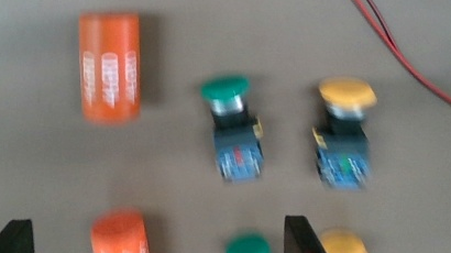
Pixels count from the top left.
Input: A vertical line sweeps across the photo from left to right. Which does it reach last, the green button at (227, 88) or the yellow button at (347, 94)?
Output: the yellow button
Input: Which way should the yellow button at (347, 94) slide to reach the farther side edge of the photo, left or right?
Output: left
